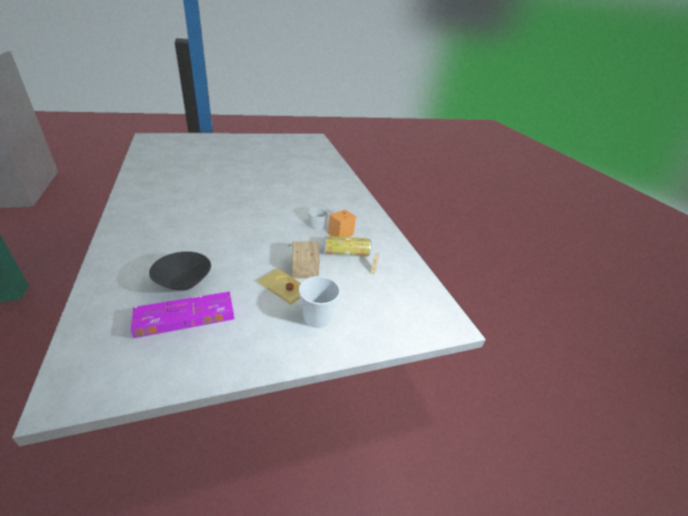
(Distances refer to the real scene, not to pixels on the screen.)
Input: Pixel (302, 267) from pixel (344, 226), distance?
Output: 0.22m
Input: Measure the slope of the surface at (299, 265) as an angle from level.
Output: 88°
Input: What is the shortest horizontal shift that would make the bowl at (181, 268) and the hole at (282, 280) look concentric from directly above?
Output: 0.23m
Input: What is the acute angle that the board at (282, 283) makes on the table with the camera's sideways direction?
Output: 37°
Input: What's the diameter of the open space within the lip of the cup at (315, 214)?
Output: 0.06m
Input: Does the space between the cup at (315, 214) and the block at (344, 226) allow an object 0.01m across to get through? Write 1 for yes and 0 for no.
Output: 1
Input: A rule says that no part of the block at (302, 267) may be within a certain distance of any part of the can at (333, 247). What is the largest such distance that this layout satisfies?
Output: 0.02m
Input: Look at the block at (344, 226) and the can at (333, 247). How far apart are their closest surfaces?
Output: 0.04m
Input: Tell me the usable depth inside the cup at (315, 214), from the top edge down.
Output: 0.04m
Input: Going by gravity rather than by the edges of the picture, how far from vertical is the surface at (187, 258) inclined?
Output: 38°
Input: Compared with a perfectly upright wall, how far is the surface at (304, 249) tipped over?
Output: 89°
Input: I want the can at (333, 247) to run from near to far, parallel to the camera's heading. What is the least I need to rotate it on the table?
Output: 82°
